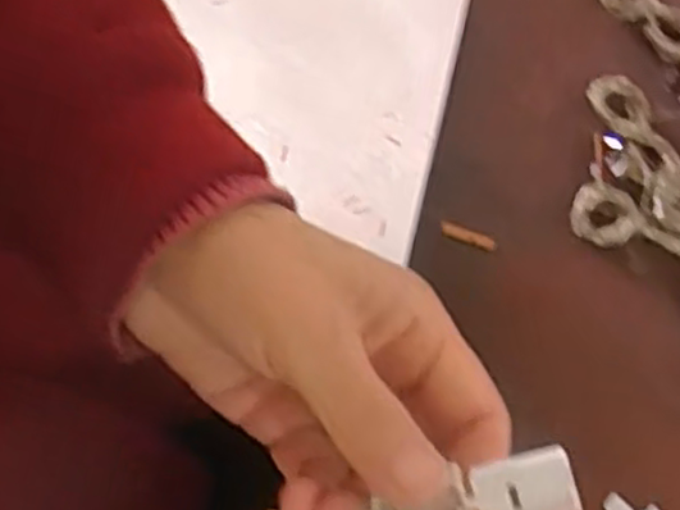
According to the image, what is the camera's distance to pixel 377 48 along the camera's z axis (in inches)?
48.29

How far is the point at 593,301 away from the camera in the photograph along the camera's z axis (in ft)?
1.146

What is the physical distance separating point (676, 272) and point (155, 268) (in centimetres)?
19.8

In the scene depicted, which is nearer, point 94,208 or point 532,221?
point 94,208

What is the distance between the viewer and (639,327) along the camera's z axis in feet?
1.131

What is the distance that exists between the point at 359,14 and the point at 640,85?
0.914m

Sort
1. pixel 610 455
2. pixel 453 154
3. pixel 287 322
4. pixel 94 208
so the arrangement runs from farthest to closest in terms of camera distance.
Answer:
pixel 453 154 > pixel 610 455 > pixel 94 208 > pixel 287 322

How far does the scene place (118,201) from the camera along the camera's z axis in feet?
0.934

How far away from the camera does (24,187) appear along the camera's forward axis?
11.13 inches

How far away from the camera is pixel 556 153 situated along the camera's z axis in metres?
0.362

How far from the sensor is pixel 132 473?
42.1 cm

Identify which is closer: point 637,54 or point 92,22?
point 92,22

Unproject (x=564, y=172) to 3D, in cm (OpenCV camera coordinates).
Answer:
(9.1, -3.3, 36.0)

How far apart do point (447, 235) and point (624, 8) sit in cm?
12.8

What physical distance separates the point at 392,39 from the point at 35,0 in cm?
99.0

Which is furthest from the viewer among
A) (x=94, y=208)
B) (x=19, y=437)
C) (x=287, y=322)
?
(x=19, y=437)

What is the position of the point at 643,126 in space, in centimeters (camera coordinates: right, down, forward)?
(12.5, -5.3, 36.2)

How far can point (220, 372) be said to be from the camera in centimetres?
29.1

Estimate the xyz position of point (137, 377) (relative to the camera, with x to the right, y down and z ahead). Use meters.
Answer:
(-0.088, 0.054, 0.423)

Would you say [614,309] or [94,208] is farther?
[614,309]

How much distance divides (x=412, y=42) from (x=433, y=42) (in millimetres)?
28

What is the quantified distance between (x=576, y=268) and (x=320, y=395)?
145mm

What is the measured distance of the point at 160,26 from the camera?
28.4cm
